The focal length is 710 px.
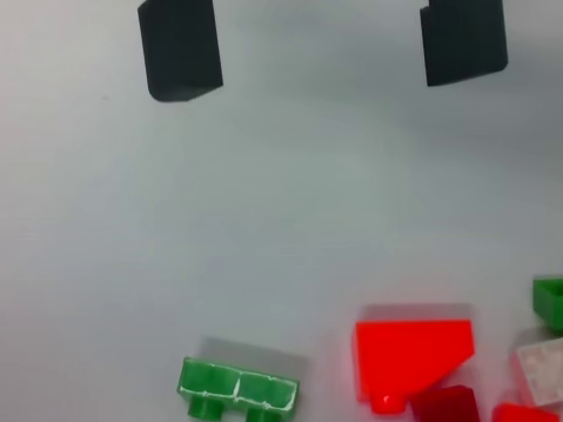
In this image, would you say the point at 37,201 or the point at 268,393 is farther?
the point at 37,201

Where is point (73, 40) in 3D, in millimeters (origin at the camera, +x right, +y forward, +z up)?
(-72, 249, 59)

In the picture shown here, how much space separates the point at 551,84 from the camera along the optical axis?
24.1 cm

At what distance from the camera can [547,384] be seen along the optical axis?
0.20 m

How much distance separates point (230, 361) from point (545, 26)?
158 mm

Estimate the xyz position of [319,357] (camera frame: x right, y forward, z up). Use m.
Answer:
(0.011, 0.206, -0.042)

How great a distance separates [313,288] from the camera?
214 mm

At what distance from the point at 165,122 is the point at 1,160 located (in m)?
0.05

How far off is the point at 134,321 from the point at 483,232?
0.11 m

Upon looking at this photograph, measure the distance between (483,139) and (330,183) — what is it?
2.08 inches

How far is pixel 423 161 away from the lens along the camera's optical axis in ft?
0.76

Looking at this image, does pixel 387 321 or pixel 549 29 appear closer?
pixel 387 321

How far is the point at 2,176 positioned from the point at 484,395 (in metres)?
0.16

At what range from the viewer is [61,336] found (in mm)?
208

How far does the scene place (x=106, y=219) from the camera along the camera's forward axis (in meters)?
0.22

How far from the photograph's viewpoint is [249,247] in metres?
0.22

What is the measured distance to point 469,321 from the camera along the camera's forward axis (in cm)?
20.1

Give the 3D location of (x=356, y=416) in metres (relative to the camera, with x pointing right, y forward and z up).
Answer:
(0.021, 0.200, -0.057)

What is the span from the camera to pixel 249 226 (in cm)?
22.2

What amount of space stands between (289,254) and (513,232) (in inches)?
2.74
